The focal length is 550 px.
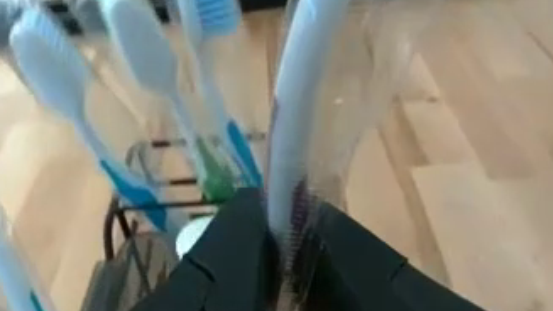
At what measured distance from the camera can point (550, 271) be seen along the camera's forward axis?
14.13 inches

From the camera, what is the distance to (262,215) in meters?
0.094

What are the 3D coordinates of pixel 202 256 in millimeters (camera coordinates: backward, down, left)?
(-77, 14, 11)

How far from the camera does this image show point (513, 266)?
366mm

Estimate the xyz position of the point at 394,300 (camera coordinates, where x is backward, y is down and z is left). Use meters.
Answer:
(-0.067, 0.017, -0.014)

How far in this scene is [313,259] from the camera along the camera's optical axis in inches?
3.39

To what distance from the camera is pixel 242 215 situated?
0.093 meters

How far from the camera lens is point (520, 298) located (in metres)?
0.344

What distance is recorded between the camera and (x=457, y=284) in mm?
358

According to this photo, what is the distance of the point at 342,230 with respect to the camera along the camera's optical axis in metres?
0.088

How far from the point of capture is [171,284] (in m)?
0.069
